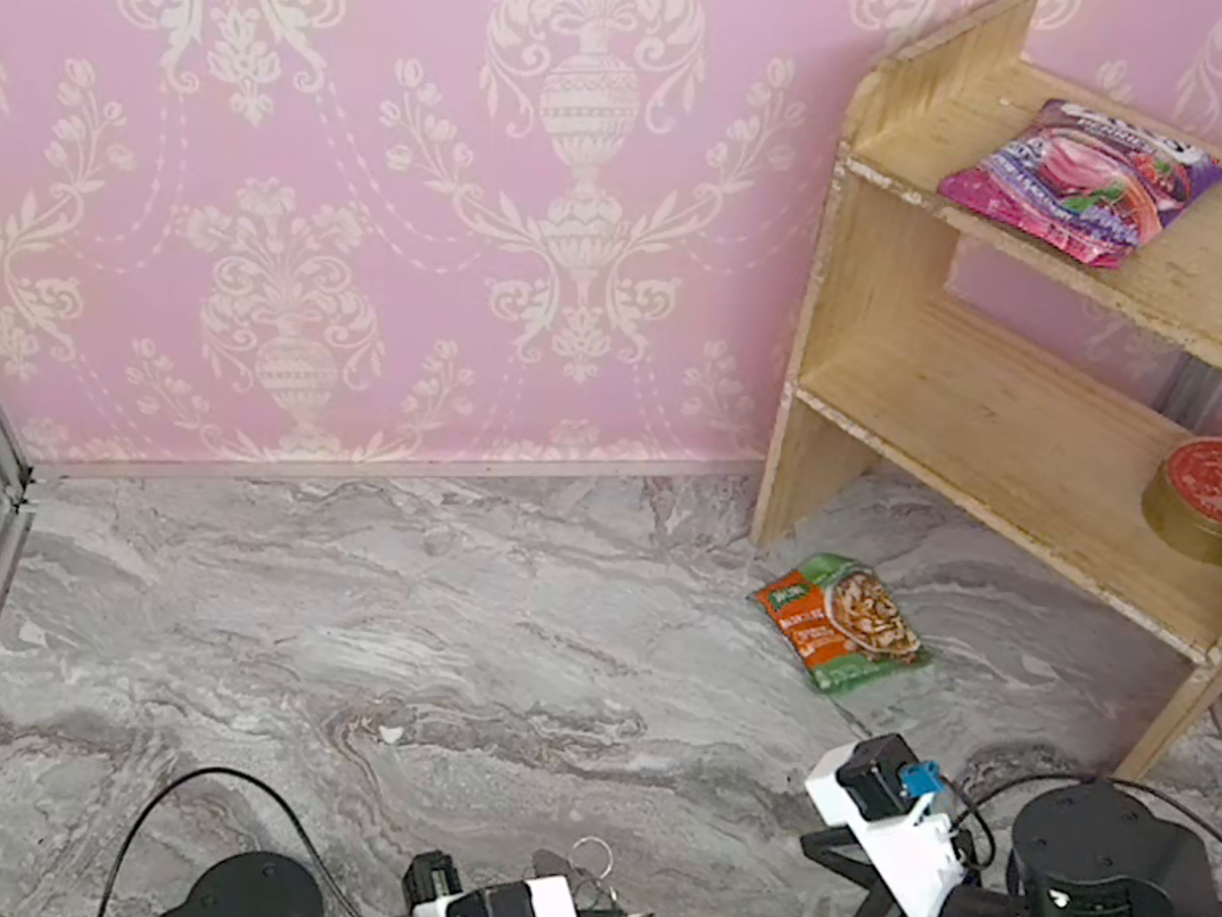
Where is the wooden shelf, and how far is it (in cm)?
(1138, 373), 118.8 cm
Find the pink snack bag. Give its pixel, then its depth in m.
(1095, 187), 0.761 m
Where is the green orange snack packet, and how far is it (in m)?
(836, 618), 1.103 m
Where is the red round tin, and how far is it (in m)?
(1218, 503), 0.863 m
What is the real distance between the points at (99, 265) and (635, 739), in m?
0.652
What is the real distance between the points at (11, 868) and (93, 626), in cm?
24.7
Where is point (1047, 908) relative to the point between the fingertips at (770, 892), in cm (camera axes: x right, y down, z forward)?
8.1, -3.6, -16.5
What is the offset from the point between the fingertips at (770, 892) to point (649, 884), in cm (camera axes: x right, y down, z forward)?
-3.6, 6.7, 28.1
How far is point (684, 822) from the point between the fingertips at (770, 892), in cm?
31.3
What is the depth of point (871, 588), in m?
1.125
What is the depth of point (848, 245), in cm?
92.0
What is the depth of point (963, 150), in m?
0.843
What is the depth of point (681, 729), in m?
1.035
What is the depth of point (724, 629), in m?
1.106
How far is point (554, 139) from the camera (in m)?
0.992
